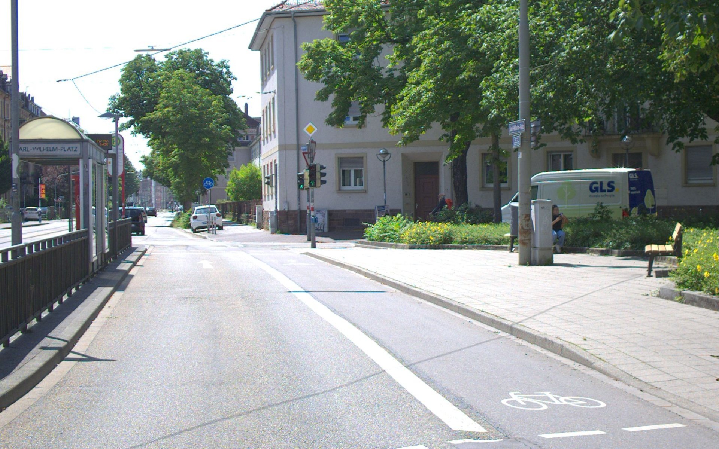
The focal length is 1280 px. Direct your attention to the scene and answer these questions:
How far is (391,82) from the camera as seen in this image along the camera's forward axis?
5110 centimetres

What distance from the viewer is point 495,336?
15.1m

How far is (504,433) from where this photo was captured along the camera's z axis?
9044 millimetres

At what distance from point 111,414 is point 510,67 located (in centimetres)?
2821

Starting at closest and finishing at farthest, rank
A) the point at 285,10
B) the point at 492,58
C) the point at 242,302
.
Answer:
1. the point at 242,302
2. the point at 492,58
3. the point at 285,10

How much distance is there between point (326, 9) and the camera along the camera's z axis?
58.9 m

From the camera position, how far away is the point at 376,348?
1368cm

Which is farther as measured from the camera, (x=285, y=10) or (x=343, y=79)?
(x=285, y=10)

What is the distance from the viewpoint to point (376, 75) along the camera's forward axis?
5067 centimetres

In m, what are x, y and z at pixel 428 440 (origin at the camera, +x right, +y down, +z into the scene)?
(0.48, 1.47, 8.60)

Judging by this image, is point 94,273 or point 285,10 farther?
point 285,10

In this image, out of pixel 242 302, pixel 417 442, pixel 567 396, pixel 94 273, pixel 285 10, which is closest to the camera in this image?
pixel 417 442

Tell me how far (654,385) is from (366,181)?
48.4 m

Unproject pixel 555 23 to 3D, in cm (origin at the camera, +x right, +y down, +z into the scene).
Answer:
(480, -472, 3098)

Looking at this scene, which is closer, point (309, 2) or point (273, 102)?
point (309, 2)

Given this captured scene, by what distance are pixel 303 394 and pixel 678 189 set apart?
44262 mm

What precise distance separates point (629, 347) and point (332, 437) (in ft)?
16.9

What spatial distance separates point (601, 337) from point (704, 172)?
131ft

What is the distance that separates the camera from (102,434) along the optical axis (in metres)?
8.69

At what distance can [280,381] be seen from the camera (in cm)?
1119

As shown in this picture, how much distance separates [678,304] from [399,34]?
1444 inches

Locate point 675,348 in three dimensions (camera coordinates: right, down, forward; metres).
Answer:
(3.20, 1.29, 12.88)

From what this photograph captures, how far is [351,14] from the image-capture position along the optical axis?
5126 cm
